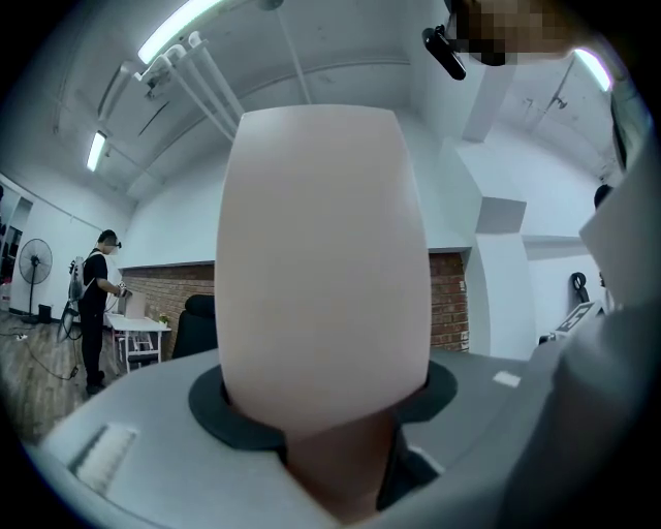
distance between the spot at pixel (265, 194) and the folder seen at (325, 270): 0.051 meters.
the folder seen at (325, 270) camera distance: 0.075 meters.
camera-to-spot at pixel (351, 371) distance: 0.073 meters.
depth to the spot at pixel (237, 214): 0.076 meters.
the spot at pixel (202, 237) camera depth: 1.166 meters.
